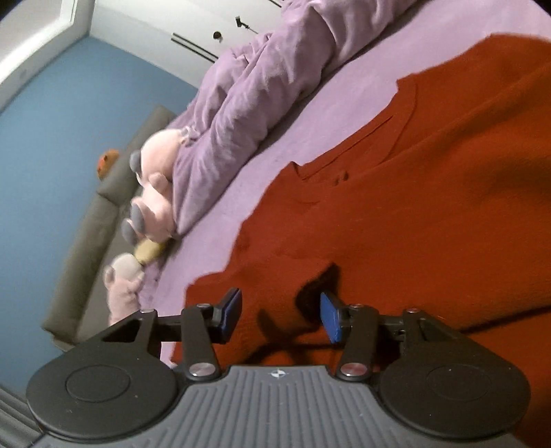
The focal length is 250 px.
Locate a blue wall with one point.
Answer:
(51,137)

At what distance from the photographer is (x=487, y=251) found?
0.294ft

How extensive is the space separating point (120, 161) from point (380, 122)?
5.564 feet

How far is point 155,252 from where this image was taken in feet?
3.404

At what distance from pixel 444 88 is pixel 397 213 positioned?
113 mm

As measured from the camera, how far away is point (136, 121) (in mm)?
1777

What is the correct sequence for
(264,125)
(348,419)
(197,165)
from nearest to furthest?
1. (348,419)
2. (264,125)
3. (197,165)

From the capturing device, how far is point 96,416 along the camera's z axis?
3.2 cm

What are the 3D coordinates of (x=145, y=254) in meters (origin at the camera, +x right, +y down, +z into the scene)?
(-0.606, 0.098, 1.060)

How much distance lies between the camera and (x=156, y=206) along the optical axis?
814 mm

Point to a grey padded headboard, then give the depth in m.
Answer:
(92, 224), 1.252 m

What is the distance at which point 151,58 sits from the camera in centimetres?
189.4

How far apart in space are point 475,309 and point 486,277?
15mm

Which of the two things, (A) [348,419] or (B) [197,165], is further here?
(B) [197,165]

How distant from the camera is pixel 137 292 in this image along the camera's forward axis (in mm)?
1020

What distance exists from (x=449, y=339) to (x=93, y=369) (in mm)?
104

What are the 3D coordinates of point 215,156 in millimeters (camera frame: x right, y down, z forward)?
(-154, -187, 595)

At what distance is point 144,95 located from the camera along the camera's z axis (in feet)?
6.098

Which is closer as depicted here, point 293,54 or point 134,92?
point 293,54
